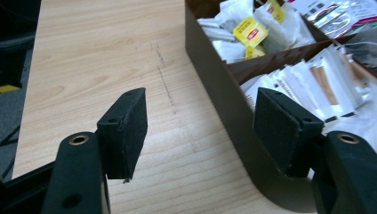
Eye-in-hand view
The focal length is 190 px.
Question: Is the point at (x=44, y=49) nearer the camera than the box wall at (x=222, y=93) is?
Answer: No.

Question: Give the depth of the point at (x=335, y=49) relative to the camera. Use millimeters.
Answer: Roughly 181 millimeters.

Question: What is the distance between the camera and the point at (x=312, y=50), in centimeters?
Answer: Somewhere near 18.9 centimeters.

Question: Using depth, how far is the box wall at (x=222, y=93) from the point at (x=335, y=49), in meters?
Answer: Best guess: 0.117 meters.

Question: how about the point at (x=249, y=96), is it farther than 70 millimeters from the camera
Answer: Yes.

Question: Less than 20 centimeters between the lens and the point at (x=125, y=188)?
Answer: Yes.

